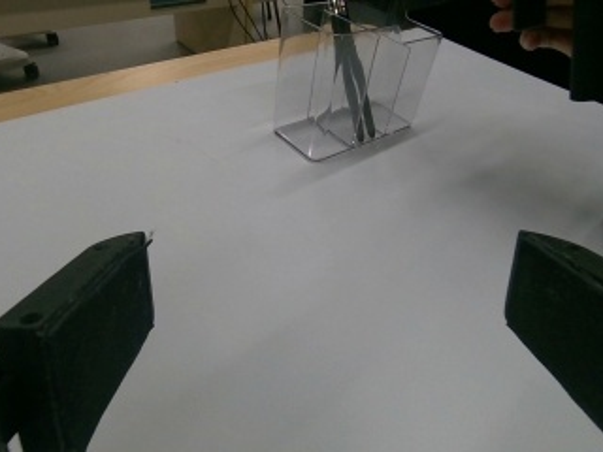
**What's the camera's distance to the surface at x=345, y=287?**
about 243 millimetres

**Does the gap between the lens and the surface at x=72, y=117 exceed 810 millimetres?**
nope

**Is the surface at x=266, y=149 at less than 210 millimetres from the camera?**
nope

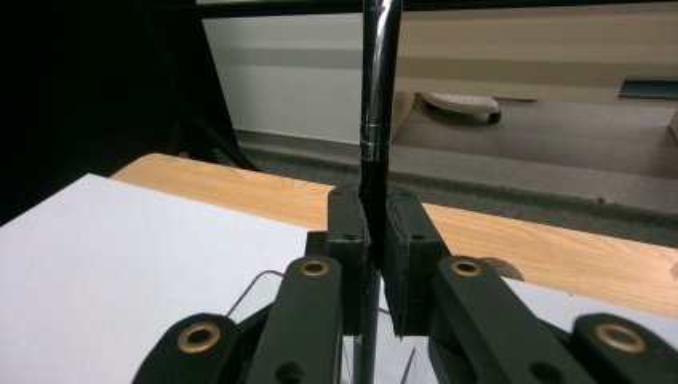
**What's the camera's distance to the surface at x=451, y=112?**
about 1844 millimetres

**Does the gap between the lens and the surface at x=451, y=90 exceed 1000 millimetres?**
yep

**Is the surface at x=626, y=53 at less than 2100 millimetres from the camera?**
yep

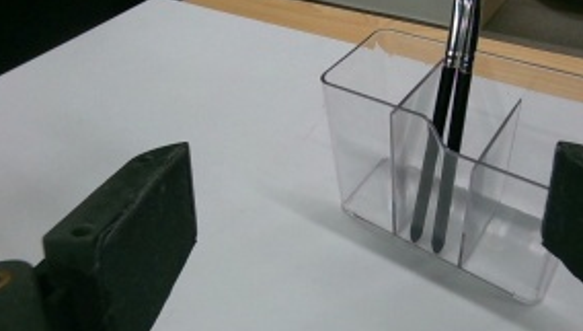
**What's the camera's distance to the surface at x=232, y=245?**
about 285 millimetres

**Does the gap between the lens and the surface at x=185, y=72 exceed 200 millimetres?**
yep

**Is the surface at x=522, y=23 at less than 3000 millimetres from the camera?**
yep

